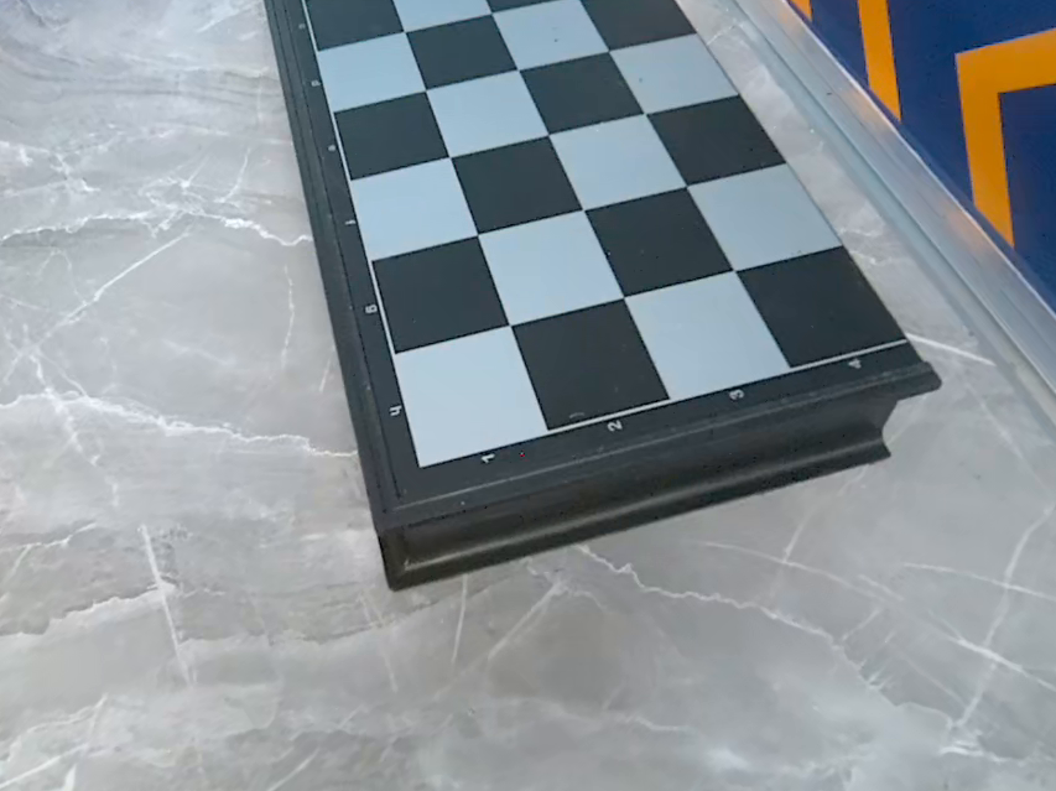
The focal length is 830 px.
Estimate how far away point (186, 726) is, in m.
0.226
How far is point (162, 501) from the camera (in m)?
0.264
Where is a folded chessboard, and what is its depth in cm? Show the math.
Location: (557, 173)
Endpoints: (316, 243), (773, 146)
Size in the image = sqrt((773 - 316)^2 + (243 - 146)^2) = 467 px
Physical size ≈ 15.5 cm
Distance = focal length * physical size / size in the image = 830 * 15.5 / 467 = 27.5 cm
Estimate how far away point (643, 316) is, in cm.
24.5
